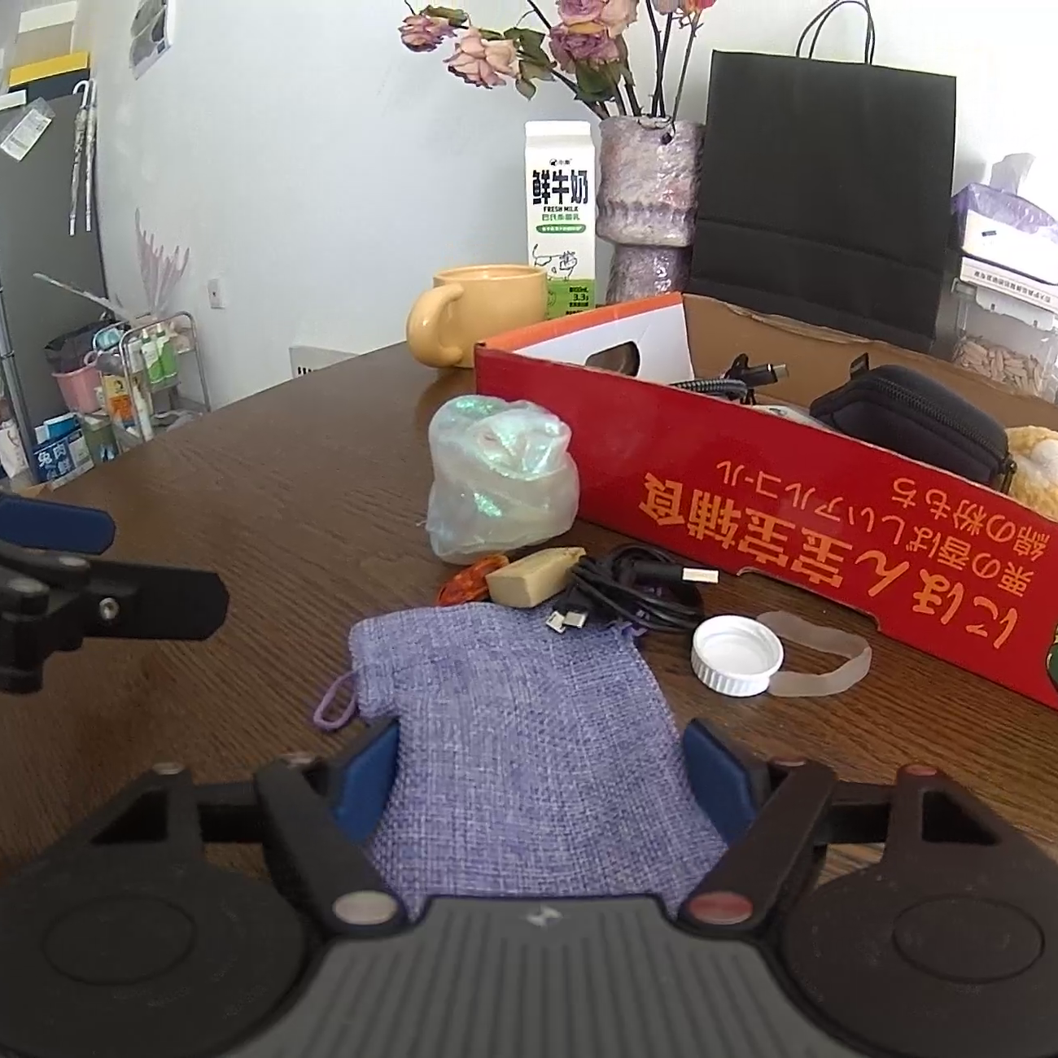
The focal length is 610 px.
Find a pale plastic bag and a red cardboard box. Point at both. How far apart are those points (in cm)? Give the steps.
Pale plastic bag: pixel (505, 490), depth ≈ 20.6 cm
Red cardboard box: pixel (958, 570), depth ≈ 17.2 cm
Gap across the image ≈ 15.7 cm
Depth gap = 20.6 - 17.2 = 3.4 cm
Total distance = √(gap across the image² + depth gap²) = √(15.7² + 3.4²) = 16.1 cm
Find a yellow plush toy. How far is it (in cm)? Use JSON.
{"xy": [1053, 483], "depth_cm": 17.4}
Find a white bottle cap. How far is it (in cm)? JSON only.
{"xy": [736, 652], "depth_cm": 18.8}
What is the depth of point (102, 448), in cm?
172.3
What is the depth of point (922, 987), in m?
0.038
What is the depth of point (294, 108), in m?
0.852
